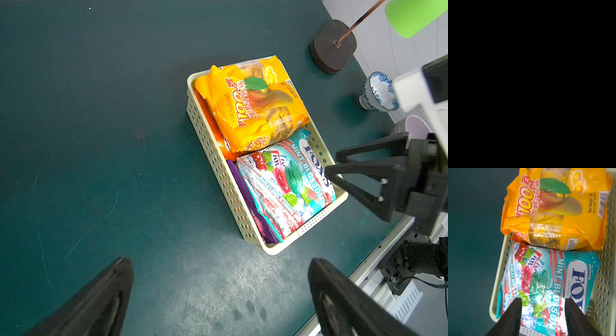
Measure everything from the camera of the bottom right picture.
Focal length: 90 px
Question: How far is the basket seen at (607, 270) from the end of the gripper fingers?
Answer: roughly 14.2 centimetres

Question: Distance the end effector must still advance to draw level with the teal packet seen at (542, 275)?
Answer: Close to 5.3 centimetres.

